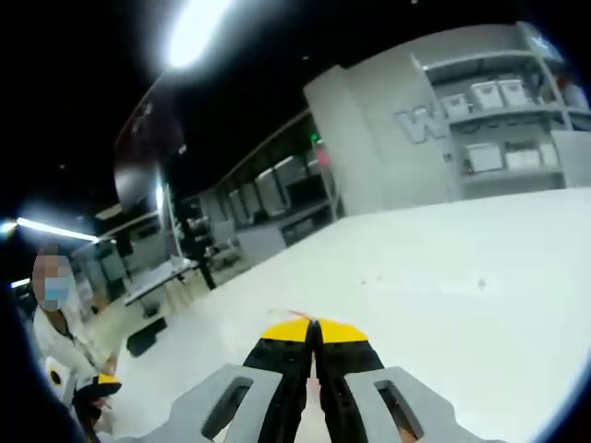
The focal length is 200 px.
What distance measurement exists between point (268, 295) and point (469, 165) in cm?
234.4

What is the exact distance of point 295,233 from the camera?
2267mm

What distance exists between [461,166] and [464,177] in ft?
0.430

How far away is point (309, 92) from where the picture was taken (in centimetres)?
246.6

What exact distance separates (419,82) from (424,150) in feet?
2.859

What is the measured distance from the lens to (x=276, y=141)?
11.957 feet

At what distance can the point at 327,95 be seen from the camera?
237.4cm

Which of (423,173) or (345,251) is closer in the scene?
(345,251)

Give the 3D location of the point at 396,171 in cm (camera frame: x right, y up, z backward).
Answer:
(113.6, 73.9, -223.7)

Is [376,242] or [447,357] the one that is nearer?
[447,357]

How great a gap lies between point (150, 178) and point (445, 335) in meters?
0.825

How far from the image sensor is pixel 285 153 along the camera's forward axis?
11.978 ft

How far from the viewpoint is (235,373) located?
0.179 ft

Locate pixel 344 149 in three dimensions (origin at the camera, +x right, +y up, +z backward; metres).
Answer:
(0.527, 1.125, -2.554)

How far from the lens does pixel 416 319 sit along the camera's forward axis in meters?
0.227

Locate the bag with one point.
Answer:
[293,316]

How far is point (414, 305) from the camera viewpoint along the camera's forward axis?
259mm

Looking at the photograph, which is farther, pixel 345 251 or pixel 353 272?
pixel 345 251
